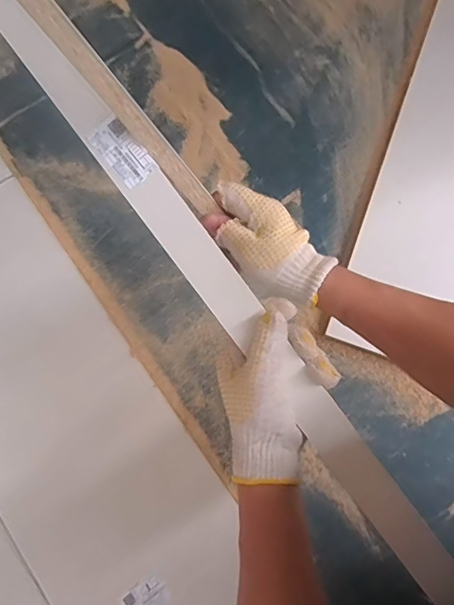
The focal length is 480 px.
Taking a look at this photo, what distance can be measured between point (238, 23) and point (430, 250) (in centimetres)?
50.3

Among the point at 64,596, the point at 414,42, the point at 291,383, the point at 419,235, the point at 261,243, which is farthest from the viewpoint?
the point at 414,42

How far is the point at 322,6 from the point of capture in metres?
0.83

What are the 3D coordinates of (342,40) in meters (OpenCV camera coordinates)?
(0.196, -0.442, 0.820)

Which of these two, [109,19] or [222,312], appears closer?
[222,312]

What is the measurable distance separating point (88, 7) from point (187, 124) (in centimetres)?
29.7

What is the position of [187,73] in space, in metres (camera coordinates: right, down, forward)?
(-0.064, -0.378, 0.812)

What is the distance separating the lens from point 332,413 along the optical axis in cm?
42.3

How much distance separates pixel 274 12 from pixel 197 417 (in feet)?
2.26

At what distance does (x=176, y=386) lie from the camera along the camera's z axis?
0.69 meters

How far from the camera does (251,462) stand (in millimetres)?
402

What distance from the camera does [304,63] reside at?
811 millimetres

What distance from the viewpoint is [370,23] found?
828mm

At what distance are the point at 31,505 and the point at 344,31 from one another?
0.88 m

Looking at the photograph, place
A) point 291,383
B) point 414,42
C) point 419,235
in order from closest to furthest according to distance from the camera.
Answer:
point 291,383 < point 419,235 < point 414,42

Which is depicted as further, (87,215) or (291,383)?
(87,215)

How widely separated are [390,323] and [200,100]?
53.4 centimetres

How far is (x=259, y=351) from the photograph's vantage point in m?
0.40

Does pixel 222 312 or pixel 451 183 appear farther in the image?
pixel 451 183

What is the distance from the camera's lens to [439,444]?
0.66 m

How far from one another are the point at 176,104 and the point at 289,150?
0.20 m

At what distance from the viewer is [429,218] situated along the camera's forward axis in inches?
28.66

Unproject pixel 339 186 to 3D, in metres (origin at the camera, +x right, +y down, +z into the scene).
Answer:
(0.176, -0.181, 0.752)
